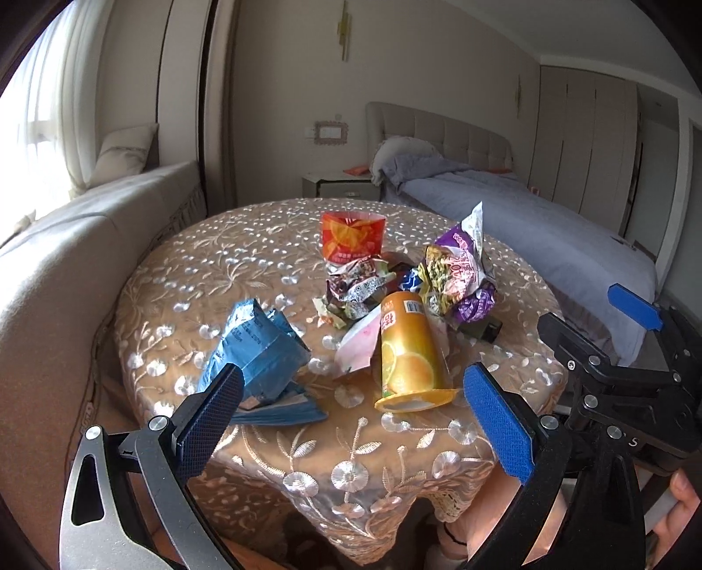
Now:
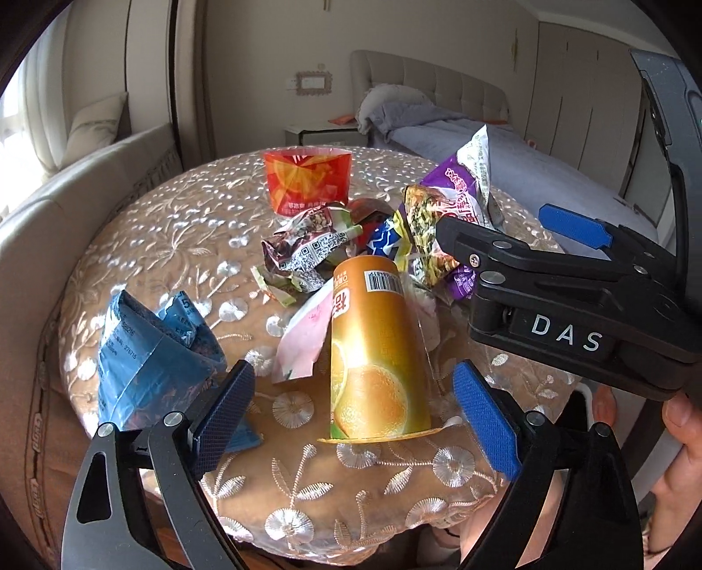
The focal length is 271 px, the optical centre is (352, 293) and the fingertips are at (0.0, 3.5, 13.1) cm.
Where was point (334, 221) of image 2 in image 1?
[377, 269]
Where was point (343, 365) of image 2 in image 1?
[393, 354]
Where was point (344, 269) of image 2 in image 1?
[390, 299]
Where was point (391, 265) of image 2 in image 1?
[419, 298]
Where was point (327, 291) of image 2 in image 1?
[374, 315]
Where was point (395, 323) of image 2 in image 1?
[425, 331]
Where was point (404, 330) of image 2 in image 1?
[430, 336]
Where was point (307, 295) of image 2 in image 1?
[354, 321]
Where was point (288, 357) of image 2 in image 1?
[345, 360]
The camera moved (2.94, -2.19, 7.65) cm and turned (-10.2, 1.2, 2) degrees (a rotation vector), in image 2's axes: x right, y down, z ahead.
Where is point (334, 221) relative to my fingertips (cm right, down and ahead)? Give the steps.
Match in image 1: (377, 269)
Lens distortion: small
Corrected for the turn = (377, 269) rotated by (10.2, -1.2, -2) degrees = (370, 218)
Disparity in x = 370 − 334 = 36 px
Pixels from centre = 370 − 352 = 18 px
Depth = (focal length × move right − pixels from centre × move ahead) ÷ disparity = (271 × 2.94 − 18 × 7.65) ÷ 36 = (796.74 − 137.7) ÷ 36 = 659.04 ÷ 36 = 18.3 cm
Right of the camera = (x − centre x) × depth ÷ focal length = (334 − 352) × 18.3 ÷ 271 = -1.2 cm
Down from the camera = (y − centre y) × depth ÷ focal length = (221 − 293) × 18.3 ÷ 271 = -4.9 cm
Offset = (right, down, depth) − fingertips = (-1.2, -4.9, 18.3) − (0.0, 3.5, 13.1) = (-1.2, -8.4, 5.2) cm
Would the fingertips close on that exact spot? no
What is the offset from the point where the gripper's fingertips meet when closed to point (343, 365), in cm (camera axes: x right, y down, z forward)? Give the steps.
Match in image 1: (393, 354)
Lens distortion: small
Corrected for the turn = (393, 354) rotated by (10.2, -1.2, -2) degrees = (388, 303)
Disparity in y = 303 − 365 = -62 px
Pixels from centre = 303 − 293 = 10 px
Depth = (focal length × move down − pixels from centre × move ahead) ÷ disparity = (271 × (-2.19) − 10 × 7.65) ÷ (-62) = (-593.49 − 76.5) ÷ (-62) = -669.99 ÷ (-62) = 10.8 cm
Right of the camera = (x − centre x) × depth ÷ focal length = (343 − 352) × 10.8 ÷ 271 = -0.4 cm
Down from the camera = (y − centre y) × depth ÷ focal length = (365 − 293) × 10.8 ÷ 271 = 2.9 cm
Offset = (right, down, depth) − fingertips = (-0.4, 2.9, 10.8) − (0.0, 3.5, 13.1) = (-0.4, -0.6, -2.3) cm
Would the fingertips close on that exact spot? maybe
